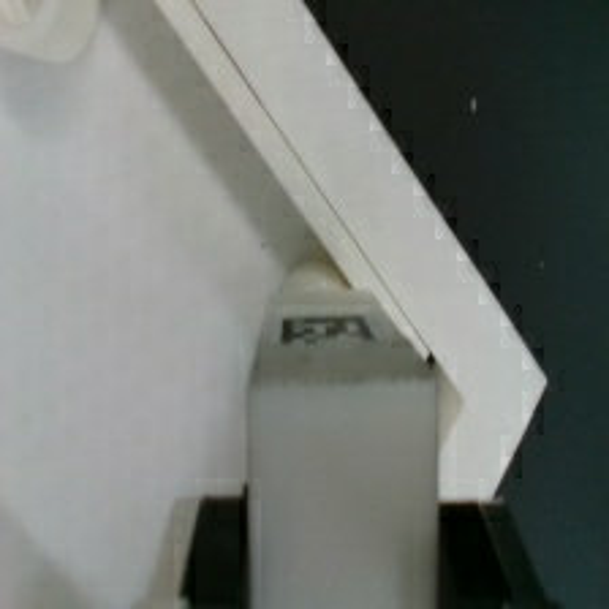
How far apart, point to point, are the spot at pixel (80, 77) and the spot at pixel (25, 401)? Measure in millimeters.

My estimate is 70 mm.

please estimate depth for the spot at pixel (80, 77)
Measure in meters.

About 0.147 m.

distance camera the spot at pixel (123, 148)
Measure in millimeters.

Estimated at 150 mm.

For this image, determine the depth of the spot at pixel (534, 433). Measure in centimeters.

Somewhere near 17.0 cm.

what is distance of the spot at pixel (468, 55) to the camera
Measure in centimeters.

Estimated at 15.5 cm.

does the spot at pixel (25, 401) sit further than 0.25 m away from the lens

Nope

